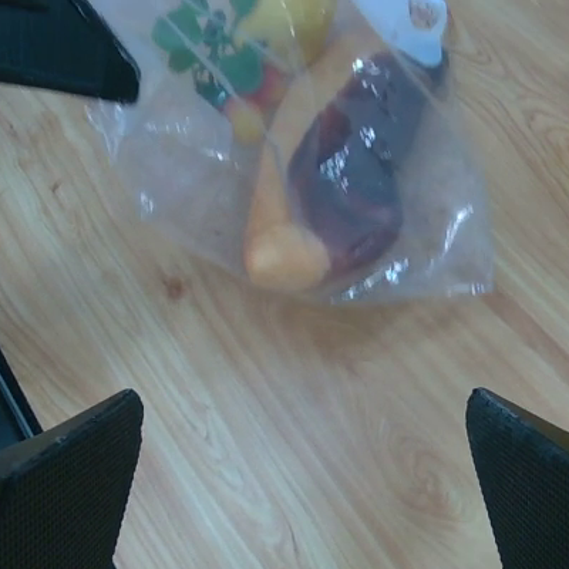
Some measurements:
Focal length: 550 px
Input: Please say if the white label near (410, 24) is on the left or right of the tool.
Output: Right
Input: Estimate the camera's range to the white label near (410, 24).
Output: 35.2 cm
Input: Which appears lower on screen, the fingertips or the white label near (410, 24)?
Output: The fingertips
